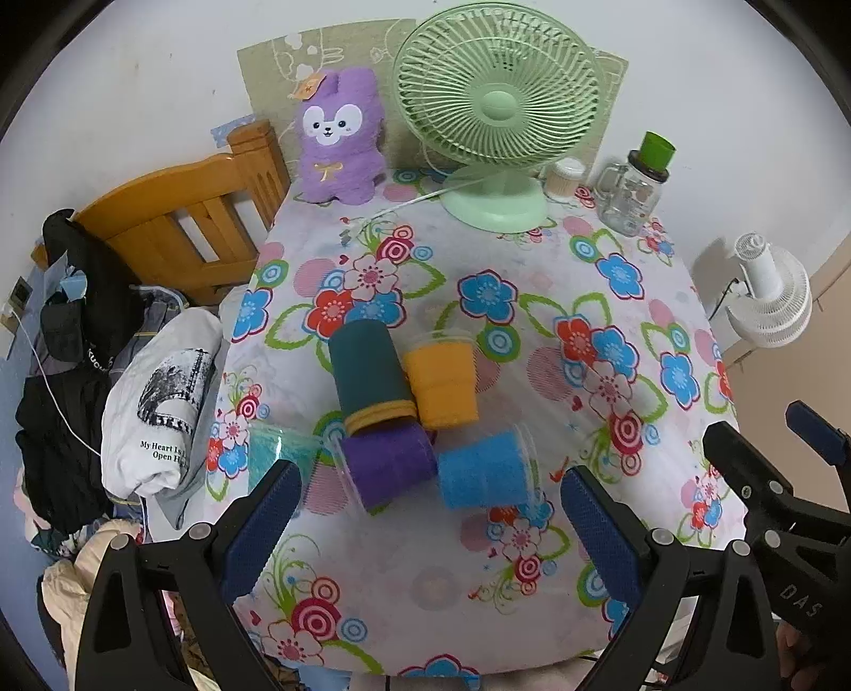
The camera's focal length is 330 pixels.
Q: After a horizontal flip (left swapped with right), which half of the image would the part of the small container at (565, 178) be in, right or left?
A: left
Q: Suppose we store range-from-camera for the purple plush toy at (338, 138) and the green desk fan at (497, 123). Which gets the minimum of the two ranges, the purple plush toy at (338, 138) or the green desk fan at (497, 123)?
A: the green desk fan
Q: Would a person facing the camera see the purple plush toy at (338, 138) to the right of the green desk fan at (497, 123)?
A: yes
